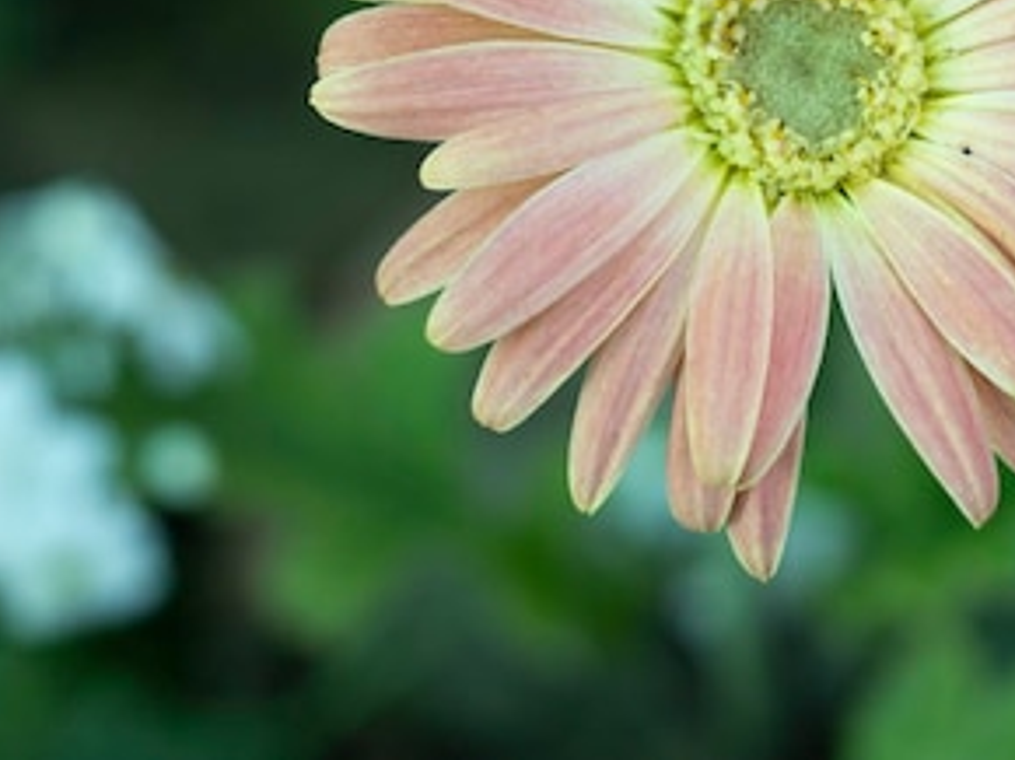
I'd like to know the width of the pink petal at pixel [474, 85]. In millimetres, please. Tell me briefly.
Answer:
Best guess: 6 millimeters.
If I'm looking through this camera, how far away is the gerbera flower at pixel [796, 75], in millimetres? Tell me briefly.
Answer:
343 millimeters or so.
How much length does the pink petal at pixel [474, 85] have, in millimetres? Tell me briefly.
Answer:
around 27 millimeters
